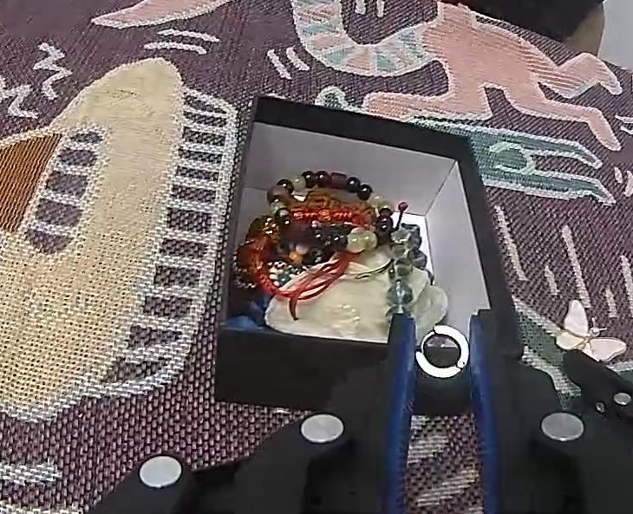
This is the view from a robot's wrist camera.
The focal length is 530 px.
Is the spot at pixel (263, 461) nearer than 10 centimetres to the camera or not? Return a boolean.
true
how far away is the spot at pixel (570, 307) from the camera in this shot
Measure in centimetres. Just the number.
26.5
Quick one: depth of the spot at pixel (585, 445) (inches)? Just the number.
2.7
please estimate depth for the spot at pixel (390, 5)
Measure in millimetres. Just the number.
401
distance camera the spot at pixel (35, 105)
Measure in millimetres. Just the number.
270
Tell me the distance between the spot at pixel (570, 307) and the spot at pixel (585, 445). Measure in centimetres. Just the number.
21.8
